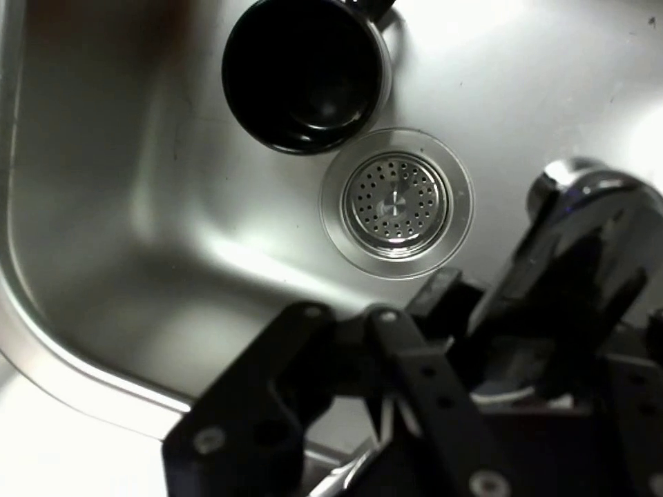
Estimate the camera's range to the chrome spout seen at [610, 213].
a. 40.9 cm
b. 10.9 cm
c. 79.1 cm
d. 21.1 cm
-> b.
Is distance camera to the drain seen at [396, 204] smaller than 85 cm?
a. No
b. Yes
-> b.
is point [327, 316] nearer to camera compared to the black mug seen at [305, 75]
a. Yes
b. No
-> a.
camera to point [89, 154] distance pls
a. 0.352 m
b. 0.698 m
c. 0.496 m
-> a.
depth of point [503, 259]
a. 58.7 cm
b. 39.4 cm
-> b.
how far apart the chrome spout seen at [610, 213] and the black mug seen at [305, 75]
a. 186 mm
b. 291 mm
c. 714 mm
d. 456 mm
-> b.
